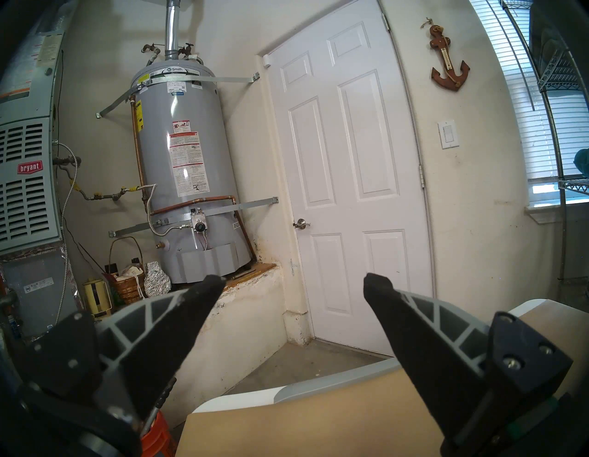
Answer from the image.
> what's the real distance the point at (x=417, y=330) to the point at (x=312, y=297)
1.54 meters
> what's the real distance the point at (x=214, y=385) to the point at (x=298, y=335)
0.65 meters
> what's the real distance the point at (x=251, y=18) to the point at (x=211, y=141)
0.96 meters
